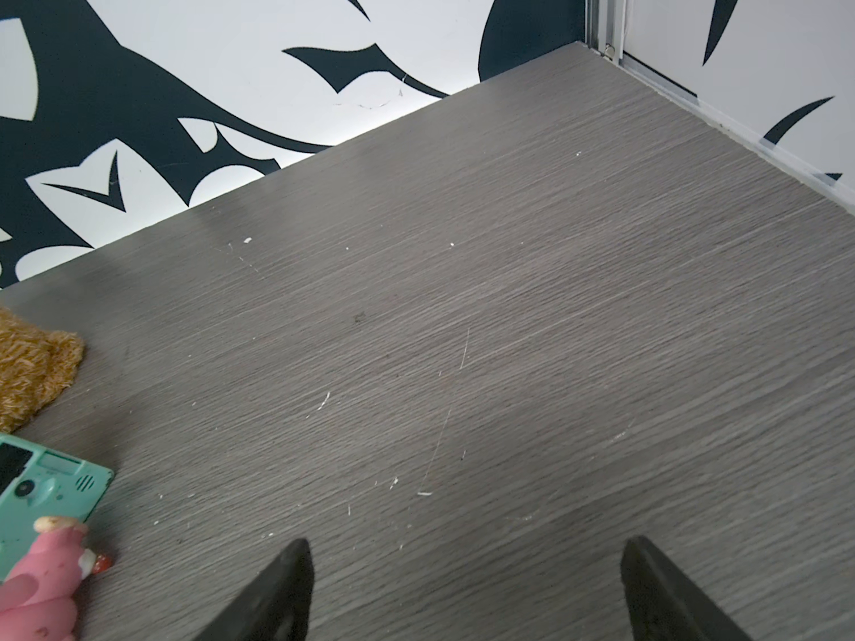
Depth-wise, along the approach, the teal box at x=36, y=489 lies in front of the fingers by 9.3 cm.
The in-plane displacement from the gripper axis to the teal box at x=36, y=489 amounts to 23.7 cm left and 7.6 cm down.
